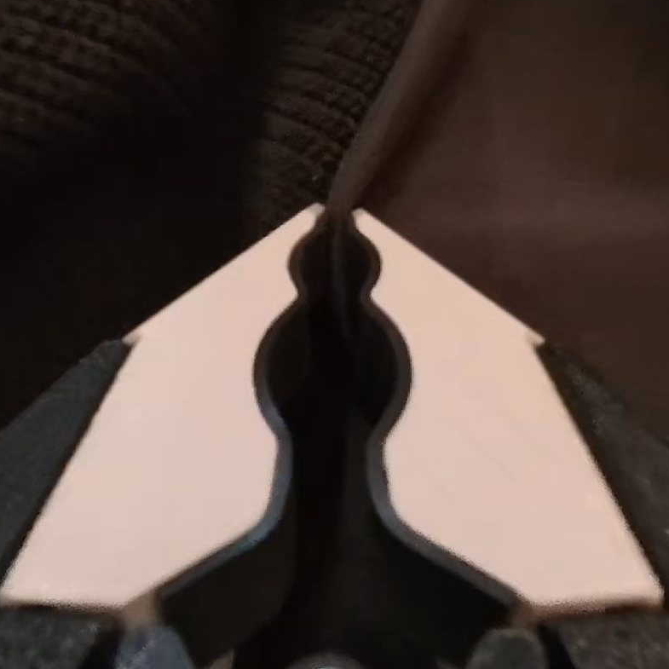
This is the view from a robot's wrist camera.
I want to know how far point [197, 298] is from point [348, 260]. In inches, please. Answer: ~1.2 inches
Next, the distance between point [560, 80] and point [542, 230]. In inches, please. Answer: ~1.6 inches
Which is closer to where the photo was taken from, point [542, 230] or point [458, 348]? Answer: Point [458, 348]
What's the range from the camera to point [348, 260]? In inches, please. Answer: ~4.8 inches
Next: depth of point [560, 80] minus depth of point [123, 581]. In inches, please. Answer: ~3.6 inches
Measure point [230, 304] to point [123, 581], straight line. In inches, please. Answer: ~1.8 inches
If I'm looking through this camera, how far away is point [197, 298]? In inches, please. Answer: ~4.1 inches
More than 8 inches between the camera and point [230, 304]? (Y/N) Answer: N
